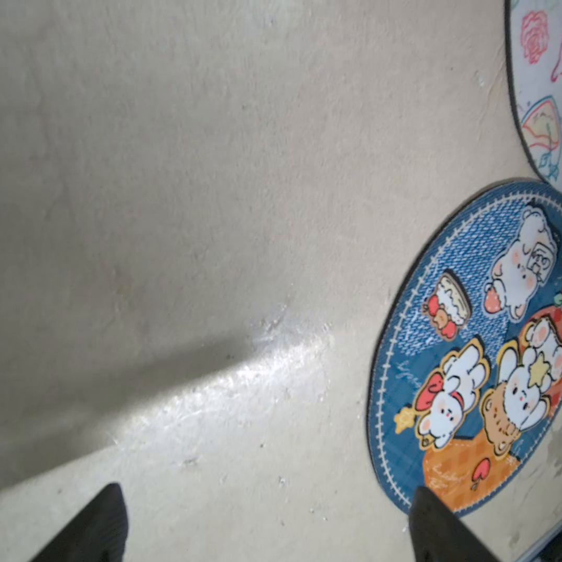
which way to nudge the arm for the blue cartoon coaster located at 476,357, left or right Right.
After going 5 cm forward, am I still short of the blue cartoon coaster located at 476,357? Yes.
